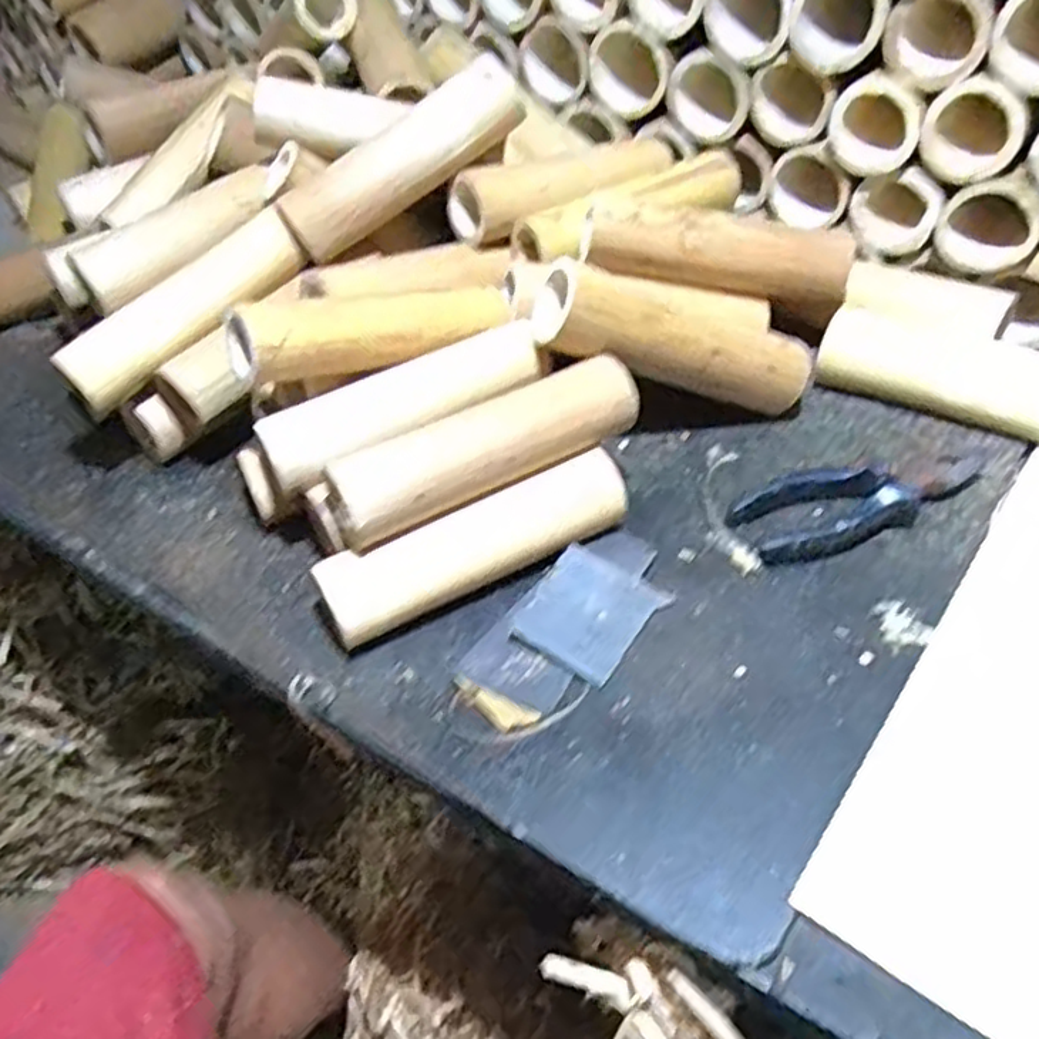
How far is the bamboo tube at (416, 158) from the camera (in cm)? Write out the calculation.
Edge pixels: (295, 239), (516, 81)
Actual span across the view ≈ 19.3 cm
Span in pixels = √((516 - 295)² + (239 - 81)²) = 272 px
Focal length ≈ 850 px
Distance from the camera = focal length × actual span / span in pixels = 850 × 19.3 / 272 = 60.3 cm
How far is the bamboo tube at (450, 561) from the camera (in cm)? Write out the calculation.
Edge pixels: (325, 610), (622, 473)
Actual span across the view ≈ 18.7 cm
Span in pixels = √((622 - 325)² + (610 - 473)²) = 327 px
Distance from the camera = focal length × actual span / span in pixels = 850 × 18.7 / 327 = 48.6 cm
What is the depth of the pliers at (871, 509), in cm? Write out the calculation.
Edge pixels: (727, 526), (981, 468)
Actual span across the view ≈ 15.6 cm
Span in pixels = √((981 - 727)² + (526 - 468)²) = 261 px
Distance from the camera = focal length × actual span / span in pixels = 850 × 15.6 / 261 = 50.8 cm
